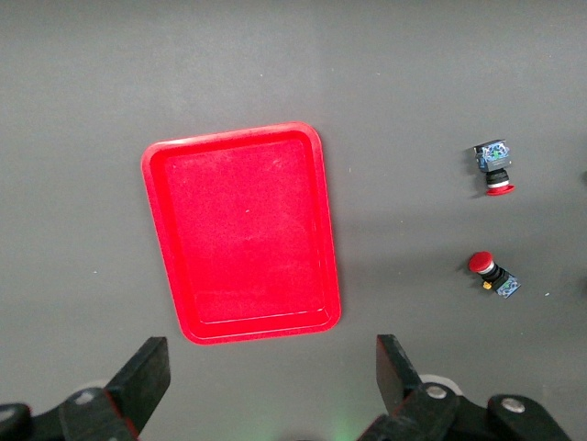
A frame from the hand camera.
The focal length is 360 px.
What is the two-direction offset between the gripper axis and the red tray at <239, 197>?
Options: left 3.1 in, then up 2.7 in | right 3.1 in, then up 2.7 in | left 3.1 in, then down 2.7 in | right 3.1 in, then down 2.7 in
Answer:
left 3.1 in, then up 2.7 in
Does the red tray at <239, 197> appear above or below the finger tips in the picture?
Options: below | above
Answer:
above
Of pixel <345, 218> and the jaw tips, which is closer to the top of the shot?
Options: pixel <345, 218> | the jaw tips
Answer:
pixel <345, 218>
